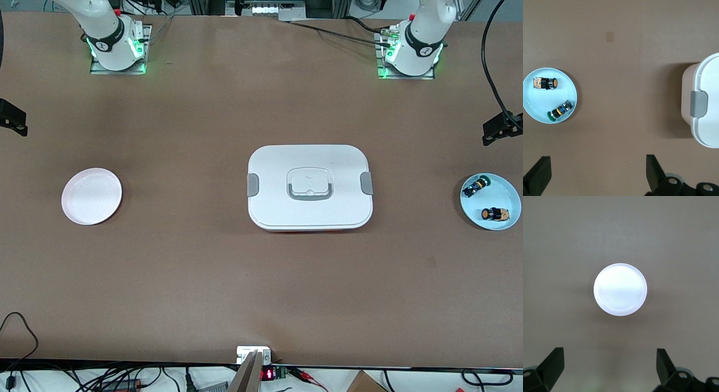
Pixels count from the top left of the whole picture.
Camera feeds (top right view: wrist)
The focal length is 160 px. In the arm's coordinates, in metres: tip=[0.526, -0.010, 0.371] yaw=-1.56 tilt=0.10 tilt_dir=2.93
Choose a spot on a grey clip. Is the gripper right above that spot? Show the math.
Grey clip: pixel (700, 104)
Spot straight below the gripper: (609, 95)
Error right in the image: about 0.219 m
Error up in the image: about 0.004 m
Image right, in the arm's axes = (cos(yaw), sin(yaw)) = (cos(-1.56), sin(-1.56)) = (0.011, -1.000)
Image up, in the arm's axes = (-sin(yaw), cos(yaw)) = (1.000, 0.011)
Move = error right * image right + error up * image up = 0.219 * (0.011, -1.000) + 0.004 * (1.000, 0.011) = (0.006, -0.219) m
New position = tip + move = (0.526, -0.010) + (0.006, -0.219) = (0.532, -0.229) m
Distance to move = sqrt(0.006^2 + (-0.219)^2) = 0.219 m
Lined up (within 0.02 m)? 0.219 >= 0.02, so no
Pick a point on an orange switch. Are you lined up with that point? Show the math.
Orange switch: pixel (546, 84)
Spot straight below the gripper: (609, 95)
Error right in the image: about -0.195 m
Error up in the image: about 0.043 m
Image right, in the arm's axes = (cos(yaw), sin(yaw)) = (cos(-1.56), sin(-1.56)) = (0.011, -1.000)
Image up, in the arm's axes = (-sin(yaw), cos(yaw)) = (1.000, 0.011)
Move = error right * image right + error up * image up = -0.195 * (0.011, -1.000) + 0.043 * (1.000, 0.011) = (0.041, 0.195) m
New position = tip + move = (0.526, -0.010) + (0.041, 0.195) = (0.567, 0.185) m
Distance to move = sqrt(0.041^2 + 0.195^2) = 0.199 m
Lined up (within 0.02 m)? 0.199 >= 0.02, so no
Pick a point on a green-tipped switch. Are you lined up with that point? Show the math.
Green-tipped switch: pixel (561, 111)
Spot straight below the gripper: (609, 95)
Error right in the image: about -0.151 m
Error up in the image: about -0.043 m
Image right, in the arm's axes = (cos(yaw), sin(yaw)) = (cos(-1.56), sin(-1.56)) = (0.011, -1.000)
Image up, in the arm's axes = (-sin(yaw), cos(yaw)) = (1.000, 0.011)
Move = error right * image right + error up * image up = -0.151 * (0.011, -1.000) + (-0.043) * (1.000, 0.011) = (-0.045, 0.151) m
New position = tip + move = (0.526, -0.010) + (-0.045, 0.151) = (0.481, 0.141) m
Distance to move = sqrt((-0.045)^2 + 0.151^2) = 0.158 m
Lined up (within 0.02 m)? 0.158 >= 0.02, so no
